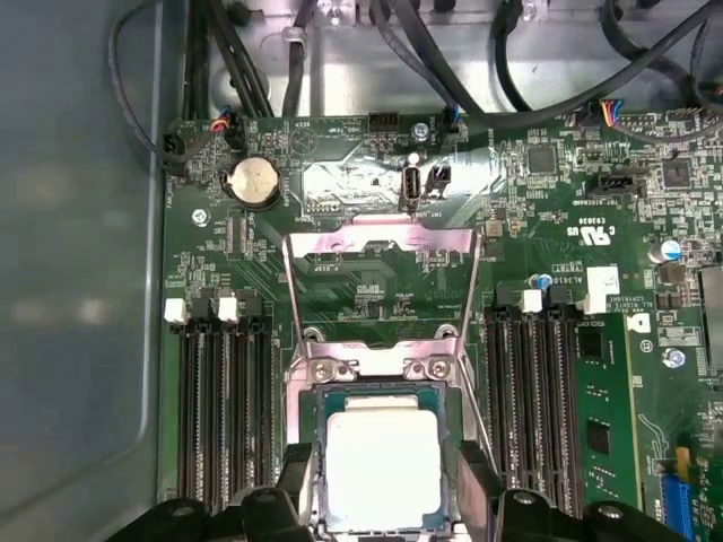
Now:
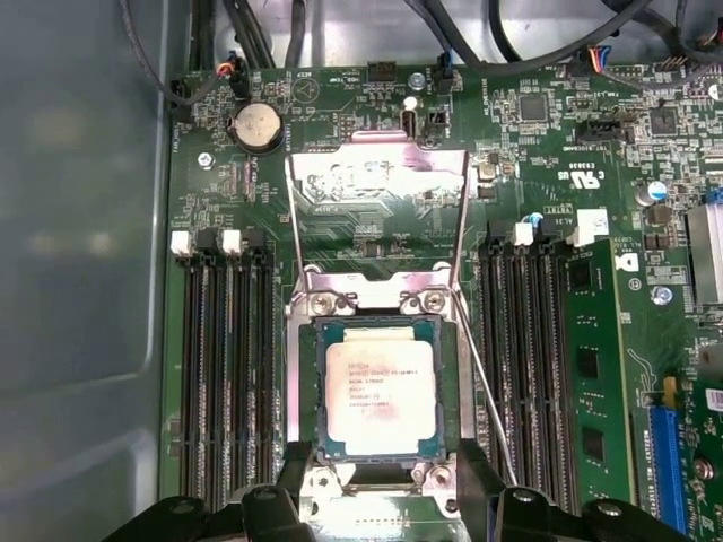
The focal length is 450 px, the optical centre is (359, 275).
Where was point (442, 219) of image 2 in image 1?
[447, 279]
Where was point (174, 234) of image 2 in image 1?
[168, 301]
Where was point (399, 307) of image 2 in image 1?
[402, 374]
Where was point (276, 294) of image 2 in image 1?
[274, 358]
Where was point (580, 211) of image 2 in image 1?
[589, 269]
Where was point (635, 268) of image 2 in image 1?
[646, 329]
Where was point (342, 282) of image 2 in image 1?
[343, 350]
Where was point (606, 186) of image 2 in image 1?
[616, 243]
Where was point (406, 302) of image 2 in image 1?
[409, 367]
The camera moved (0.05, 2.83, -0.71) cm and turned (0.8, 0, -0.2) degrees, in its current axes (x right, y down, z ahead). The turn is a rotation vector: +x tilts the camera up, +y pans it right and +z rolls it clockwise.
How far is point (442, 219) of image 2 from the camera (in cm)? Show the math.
In image 1: (447, 279)
Lens distortion: small
With the camera's turn undone = (447, 279) rotated by (-0.8, 0, 0.2) degrees = (447, 286)
Shift in y = 286 - 219 = 67 px
Pixels from centre = 286 - 275 = 11 px
Depth = (focal length * move down - pixels from centre * move ahead) / shift = (450 * 2.83 - 11 * (-0.71)) / 67 = (1273.5 - (-7.81)) / 67 = 1281.31 / 67 = 19.1 cm
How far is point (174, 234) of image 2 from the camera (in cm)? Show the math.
In image 1: (168, 301)
Lens distortion: small
With the camera's turn undone = (168, 301) rotated by (-0.8, 0, 0.2) degrees = (168, 307)
Shift in y = 307 - 234 = 73 px
Pixels from centre = 307 - 275 = 32 px
Depth = (focal length * move down - pixels from centre * move ahead) / shift = (450 * 2.83 - 32 * (-0.71)) / 73 = (1273.5 - (-22.72)) / 73 = 1296.22 / 73 = 17.8 cm
